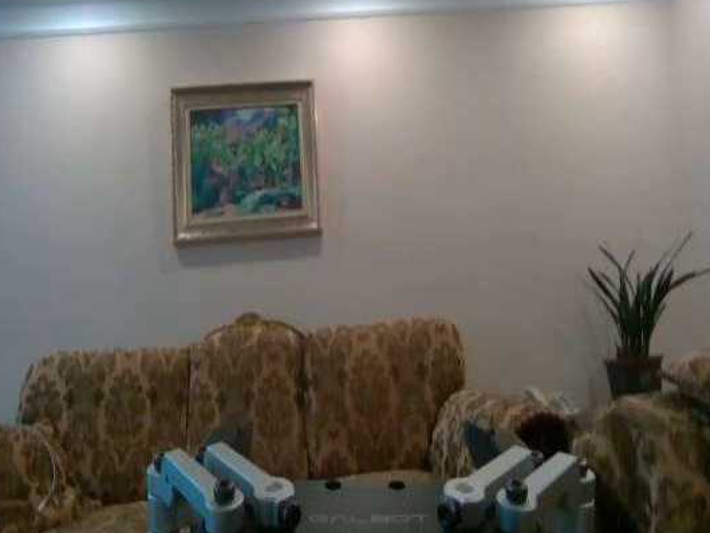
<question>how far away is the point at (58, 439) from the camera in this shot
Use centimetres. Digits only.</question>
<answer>174.2</answer>
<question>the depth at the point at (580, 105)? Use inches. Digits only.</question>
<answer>104.3</answer>
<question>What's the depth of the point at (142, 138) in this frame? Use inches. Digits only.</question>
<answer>91.5</answer>
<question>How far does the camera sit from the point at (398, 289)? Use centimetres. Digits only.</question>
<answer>236.6</answer>
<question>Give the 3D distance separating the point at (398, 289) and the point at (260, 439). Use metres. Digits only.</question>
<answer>0.947</answer>
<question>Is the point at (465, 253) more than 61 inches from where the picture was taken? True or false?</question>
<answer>true</answer>
